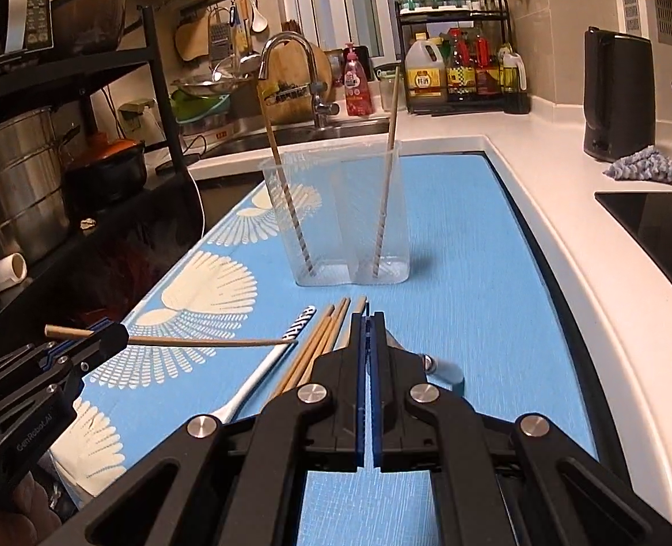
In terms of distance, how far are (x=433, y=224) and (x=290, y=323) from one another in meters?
0.258

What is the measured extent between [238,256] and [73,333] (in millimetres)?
351

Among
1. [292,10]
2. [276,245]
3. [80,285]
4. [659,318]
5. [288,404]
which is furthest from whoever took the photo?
[292,10]

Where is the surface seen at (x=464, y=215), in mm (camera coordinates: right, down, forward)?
(194, -86, 505)

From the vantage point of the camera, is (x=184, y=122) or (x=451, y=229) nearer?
(x=451, y=229)

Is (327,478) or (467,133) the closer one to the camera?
(327,478)

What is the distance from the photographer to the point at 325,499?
0.673 ft

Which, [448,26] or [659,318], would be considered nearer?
[659,318]

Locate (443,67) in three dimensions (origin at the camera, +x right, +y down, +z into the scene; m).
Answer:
(0.343, -0.669, 0.976)

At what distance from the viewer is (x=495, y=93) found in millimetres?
1007

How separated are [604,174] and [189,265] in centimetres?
67.2

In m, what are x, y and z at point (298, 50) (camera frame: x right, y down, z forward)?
(-0.157, -0.824, 1.135)

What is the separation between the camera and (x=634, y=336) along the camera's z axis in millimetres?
187

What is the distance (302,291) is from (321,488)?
0.248 metres

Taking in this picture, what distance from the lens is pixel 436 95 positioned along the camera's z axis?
102.7 centimetres

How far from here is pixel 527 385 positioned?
24.5 centimetres

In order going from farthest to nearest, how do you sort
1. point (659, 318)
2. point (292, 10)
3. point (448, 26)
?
point (292, 10) → point (448, 26) → point (659, 318)

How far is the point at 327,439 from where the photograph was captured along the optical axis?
0.239ft

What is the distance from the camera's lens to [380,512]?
0.191 m

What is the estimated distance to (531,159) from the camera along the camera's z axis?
529 millimetres

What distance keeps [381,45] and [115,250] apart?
47.89 inches

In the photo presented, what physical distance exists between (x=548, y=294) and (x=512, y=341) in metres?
0.086

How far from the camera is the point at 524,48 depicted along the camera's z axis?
0.837 metres
